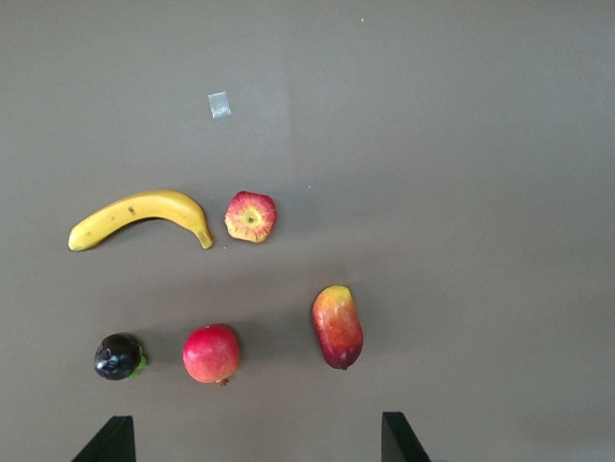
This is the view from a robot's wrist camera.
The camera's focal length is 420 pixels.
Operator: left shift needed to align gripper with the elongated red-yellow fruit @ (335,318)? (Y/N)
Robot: N
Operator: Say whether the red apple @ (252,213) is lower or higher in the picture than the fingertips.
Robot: higher
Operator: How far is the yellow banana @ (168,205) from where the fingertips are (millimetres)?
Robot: ~426 mm
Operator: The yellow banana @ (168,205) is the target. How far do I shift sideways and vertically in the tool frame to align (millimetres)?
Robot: left 145 mm, up 105 mm
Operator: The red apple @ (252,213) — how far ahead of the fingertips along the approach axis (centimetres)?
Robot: ~36.9 cm
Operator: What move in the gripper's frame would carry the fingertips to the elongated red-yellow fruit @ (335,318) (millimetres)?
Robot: right 75 mm, down 48 mm, forward 406 mm
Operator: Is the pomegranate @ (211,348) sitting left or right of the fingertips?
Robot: left
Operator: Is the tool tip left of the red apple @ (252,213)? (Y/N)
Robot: N
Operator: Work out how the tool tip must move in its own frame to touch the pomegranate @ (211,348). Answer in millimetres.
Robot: left 93 mm, down 85 mm, forward 391 mm
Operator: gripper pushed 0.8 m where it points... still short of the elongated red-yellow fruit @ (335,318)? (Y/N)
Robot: N
